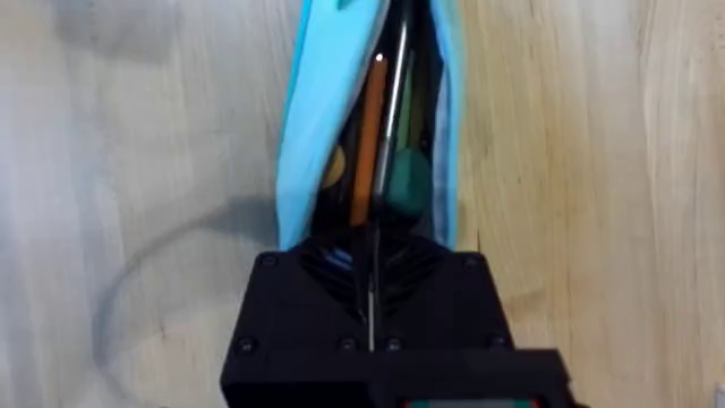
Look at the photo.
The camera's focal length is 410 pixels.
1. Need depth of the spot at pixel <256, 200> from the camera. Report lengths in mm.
around 265 mm
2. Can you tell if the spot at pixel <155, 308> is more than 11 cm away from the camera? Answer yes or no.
yes
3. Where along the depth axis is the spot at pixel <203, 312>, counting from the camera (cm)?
around 26.1 cm
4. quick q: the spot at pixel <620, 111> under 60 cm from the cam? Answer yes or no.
yes
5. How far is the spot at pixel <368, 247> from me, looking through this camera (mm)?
around 174 mm
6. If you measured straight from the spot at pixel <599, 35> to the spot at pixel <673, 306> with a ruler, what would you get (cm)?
around 21.1 cm
